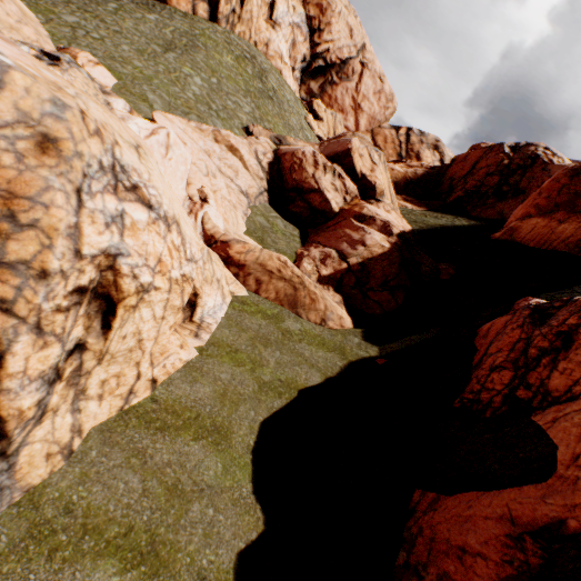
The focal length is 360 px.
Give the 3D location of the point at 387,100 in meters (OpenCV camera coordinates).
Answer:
(19.19, -37.80, 70.33)

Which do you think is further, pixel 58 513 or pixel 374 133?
pixel 374 133

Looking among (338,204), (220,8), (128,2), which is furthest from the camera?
(220,8)

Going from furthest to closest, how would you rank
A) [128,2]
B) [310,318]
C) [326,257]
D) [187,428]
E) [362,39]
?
[362,39], [128,2], [326,257], [310,318], [187,428]

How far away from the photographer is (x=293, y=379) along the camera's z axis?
12.7 metres

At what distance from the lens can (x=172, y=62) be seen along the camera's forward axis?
27839 millimetres

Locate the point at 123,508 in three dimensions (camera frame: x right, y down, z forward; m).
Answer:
(-3.55, 4.63, 7.61)

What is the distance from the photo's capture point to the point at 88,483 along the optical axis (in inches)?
303

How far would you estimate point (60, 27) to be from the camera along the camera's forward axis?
22.4 m

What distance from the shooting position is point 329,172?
82.8 feet

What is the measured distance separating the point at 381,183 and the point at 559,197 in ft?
38.9

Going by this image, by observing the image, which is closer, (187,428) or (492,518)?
(492,518)

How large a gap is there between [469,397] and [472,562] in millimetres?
4775

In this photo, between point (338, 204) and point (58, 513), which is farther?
point (338, 204)

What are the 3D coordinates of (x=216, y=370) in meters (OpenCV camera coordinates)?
(-2.40, 2.57, 11.49)

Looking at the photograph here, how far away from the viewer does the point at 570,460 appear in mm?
8066

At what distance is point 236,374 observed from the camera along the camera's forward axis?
11.7 m

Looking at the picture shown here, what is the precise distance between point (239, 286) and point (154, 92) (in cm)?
1596

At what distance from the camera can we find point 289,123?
1553 inches

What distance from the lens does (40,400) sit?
666 cm

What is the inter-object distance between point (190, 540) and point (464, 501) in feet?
21.2

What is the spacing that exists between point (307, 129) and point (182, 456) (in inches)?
1717

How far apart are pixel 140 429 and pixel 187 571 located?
332 centimetres
